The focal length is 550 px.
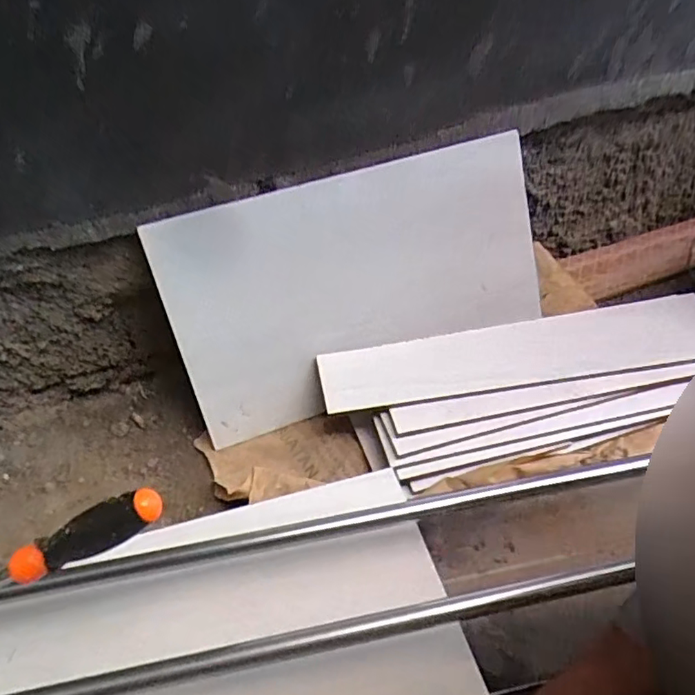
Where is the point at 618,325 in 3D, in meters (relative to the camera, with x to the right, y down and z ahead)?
(0.382, -0.031, 0.776)

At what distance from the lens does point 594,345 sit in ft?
2.45

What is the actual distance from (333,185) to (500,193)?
236 millimetres

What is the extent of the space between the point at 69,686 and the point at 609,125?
958mm

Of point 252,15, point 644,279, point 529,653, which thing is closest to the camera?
point 529,653

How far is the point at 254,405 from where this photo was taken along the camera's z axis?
715mm

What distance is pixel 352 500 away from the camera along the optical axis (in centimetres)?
61.8

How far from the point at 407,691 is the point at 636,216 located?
0.92 metres

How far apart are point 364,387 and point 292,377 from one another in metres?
0.12

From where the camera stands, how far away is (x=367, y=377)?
0.68 meters

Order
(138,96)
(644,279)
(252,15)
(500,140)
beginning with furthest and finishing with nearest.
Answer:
(644,279)
(500,140)
(252,15)
(138,96)

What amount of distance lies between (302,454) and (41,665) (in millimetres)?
335

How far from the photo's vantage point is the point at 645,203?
1015mm

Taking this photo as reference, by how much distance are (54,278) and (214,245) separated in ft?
0.64

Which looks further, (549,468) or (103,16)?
(549,468)

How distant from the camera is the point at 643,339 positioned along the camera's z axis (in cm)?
75.5

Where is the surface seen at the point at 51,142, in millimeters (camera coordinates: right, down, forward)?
(-290, -201, 540)

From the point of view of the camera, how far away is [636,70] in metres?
0.82

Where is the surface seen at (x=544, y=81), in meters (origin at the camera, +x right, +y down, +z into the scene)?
(0.308, -0.416, 0.862)

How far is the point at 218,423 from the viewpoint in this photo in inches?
28.00

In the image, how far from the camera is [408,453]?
646mm

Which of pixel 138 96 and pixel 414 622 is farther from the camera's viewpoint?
pixel 138 96

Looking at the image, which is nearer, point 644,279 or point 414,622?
point 414,622
